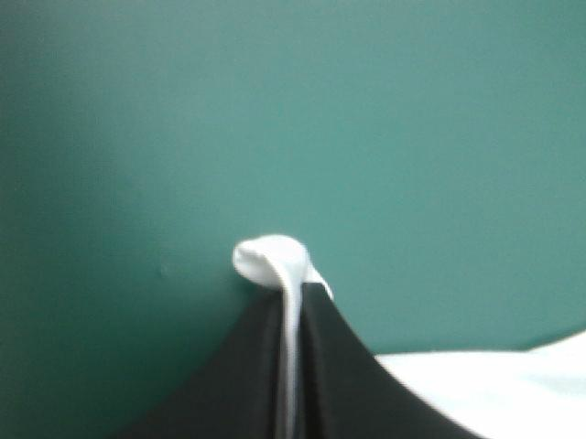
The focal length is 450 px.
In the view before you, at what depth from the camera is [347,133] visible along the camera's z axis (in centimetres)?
14.6

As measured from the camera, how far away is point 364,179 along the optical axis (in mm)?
142

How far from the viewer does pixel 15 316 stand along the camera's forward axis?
12.0 centimetres

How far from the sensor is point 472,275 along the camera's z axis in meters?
0.14

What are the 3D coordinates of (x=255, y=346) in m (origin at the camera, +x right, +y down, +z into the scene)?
(-0.006, 0.028, 0.085)

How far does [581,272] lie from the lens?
0.14 m

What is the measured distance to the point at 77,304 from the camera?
0.403 ft

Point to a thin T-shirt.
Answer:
(271, 256)

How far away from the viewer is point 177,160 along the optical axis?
13.6cm

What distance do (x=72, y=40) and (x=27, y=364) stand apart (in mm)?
95

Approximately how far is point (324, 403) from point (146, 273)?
75 mm

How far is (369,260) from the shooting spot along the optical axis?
136mm

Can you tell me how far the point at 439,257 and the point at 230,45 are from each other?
0.10 meters

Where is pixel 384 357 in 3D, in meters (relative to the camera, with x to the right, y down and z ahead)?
(0.026, 0.045, 0.127)
